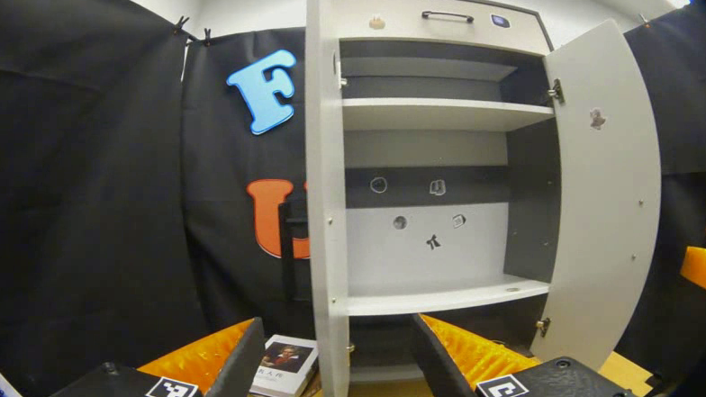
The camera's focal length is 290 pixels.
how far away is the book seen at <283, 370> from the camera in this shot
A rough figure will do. ~51 centimetres
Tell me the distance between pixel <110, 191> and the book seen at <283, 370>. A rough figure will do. ~72 centimetres
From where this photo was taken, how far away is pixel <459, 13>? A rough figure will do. ~40 centimetres
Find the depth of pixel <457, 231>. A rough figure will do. ~65 centimetres
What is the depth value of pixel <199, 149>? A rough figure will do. ~85 centimetres
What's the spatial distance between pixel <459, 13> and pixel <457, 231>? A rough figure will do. ~54 centimetres
